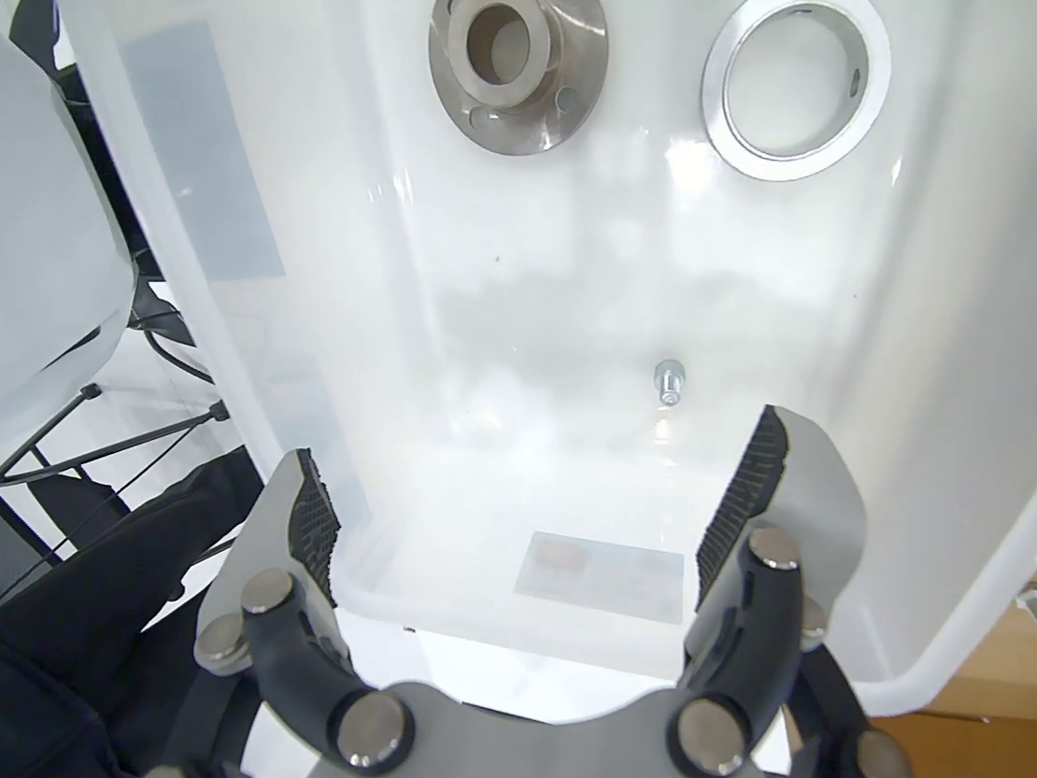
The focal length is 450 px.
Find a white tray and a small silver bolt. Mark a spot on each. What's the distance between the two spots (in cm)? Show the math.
White tray: at (989, 248), depth ≈ 13.4 cm
Small silver bolt: at (667, 383), depth ≈ 18.3 cm
Gap across the image ≈ 10.6 cm
Depth gap = 18.3 - 13.4 = 4.9 cm
Straight-line distance = √(gap across the image² + depth gap²) = √(10.6² + 4.9²) = 11.7 cm
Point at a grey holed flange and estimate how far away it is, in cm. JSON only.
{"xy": [518, 54], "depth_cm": 12.6}
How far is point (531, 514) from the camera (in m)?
0.202
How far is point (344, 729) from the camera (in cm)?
5.6
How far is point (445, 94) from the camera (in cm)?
14.1
